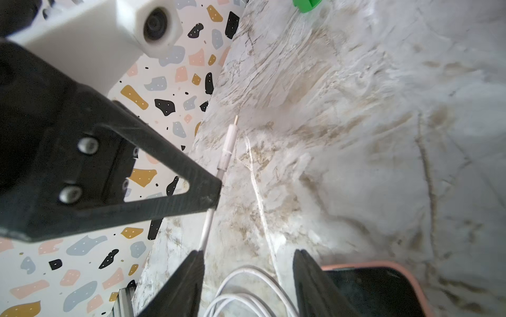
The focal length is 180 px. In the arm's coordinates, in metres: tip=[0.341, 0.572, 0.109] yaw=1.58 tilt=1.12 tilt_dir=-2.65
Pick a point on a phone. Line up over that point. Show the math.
Phone: pixel (378, 286)
Where the gripper would land: (317, 257)
Gap right in the picture: about 0.042 m
Gap up in the picture: about -0.014 m
Picture right, in the arm's axes = (cos(yaw), sin(yaw)) = (cos(1.58), sin(1.58)) = (-0.009, 1.000)
Picture up, in the arm's axes = (-sin(yaw), cos(yaw)) = (-1.000, -0.009)
Move = gap right * picture right + gap up * picture up = 0.042 * (-0.009, 1.000) + (-0.014) * (-1.000, -0.009) = (0.014, 0.042) m
Goal = tip + move = (0.341, 0.572) + (0.014, 0.042) = (0.355, 0.614) m
Distance to move = sqrt(0.014^2 + 0.042^2) = 0.044 m
Lined up before the move (within 0.02 m)? 0.044 >= 0.02, so no
